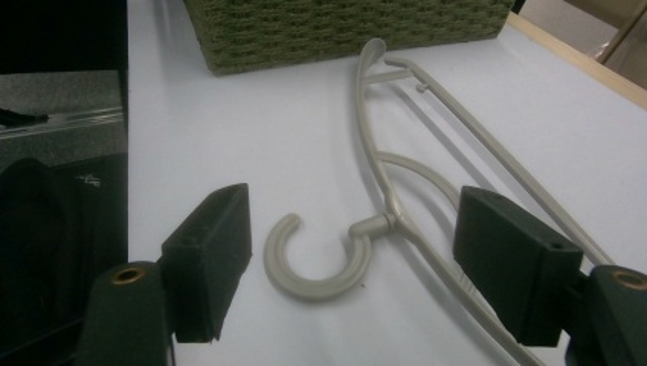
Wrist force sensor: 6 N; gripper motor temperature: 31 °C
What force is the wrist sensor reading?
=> 6 N
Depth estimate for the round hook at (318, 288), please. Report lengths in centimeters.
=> 19.0 cm
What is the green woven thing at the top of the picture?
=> A basket
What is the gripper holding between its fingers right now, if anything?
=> Nothing, its jaws are open
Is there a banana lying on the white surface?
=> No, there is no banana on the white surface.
